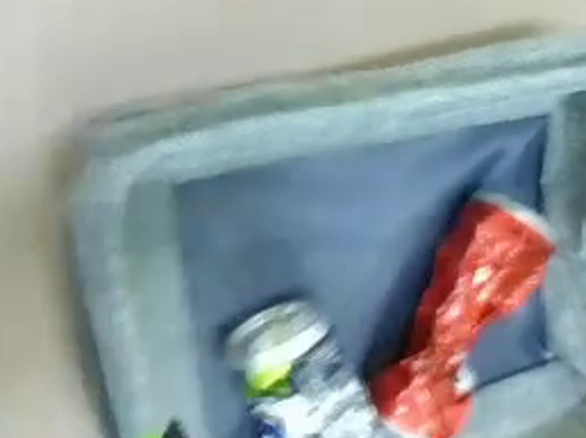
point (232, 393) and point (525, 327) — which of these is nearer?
point (232, 393)

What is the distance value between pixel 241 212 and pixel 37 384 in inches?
4.74

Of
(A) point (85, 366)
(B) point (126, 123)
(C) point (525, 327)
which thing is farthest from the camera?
(C) point (525, 327)

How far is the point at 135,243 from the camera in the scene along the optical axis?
34.8cm

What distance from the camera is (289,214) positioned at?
1.233 ft

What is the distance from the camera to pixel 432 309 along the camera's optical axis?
0.388 m

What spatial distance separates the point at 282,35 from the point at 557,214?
7.07 inches

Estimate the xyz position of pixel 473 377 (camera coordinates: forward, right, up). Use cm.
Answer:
(45.0, 10.1, -9.0)

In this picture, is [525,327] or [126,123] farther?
[525,327]

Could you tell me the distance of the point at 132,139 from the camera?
295mm

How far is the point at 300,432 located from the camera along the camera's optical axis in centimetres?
36.4

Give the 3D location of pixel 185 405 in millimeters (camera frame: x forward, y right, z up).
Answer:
(377, -51, -86)

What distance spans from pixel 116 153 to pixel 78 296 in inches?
3.66

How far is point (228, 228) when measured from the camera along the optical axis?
1.198 ft

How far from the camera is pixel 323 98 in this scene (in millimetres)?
317

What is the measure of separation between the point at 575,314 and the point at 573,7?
173 millimetres

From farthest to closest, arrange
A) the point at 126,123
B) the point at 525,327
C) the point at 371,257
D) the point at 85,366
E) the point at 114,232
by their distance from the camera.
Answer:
the point at 525,327
the point at 371,257
the point at 85,366
the point at 126,123
the point at 114,232

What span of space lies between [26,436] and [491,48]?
27.9 cm

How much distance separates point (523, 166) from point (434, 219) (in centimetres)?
6.0

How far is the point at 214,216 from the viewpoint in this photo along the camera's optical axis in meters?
0.361

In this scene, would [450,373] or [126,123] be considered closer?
[126,123]

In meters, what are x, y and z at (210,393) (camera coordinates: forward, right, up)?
(0.382, -0.040, -0.082)

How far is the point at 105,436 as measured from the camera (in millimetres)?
372
